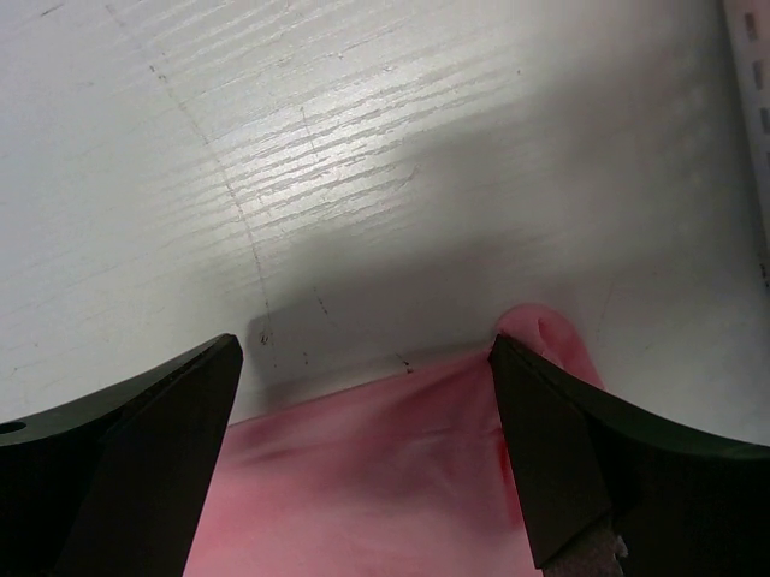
you're the gripper. is the cloth near (383, 477) less than 30 millimeters from your fingertips?
no
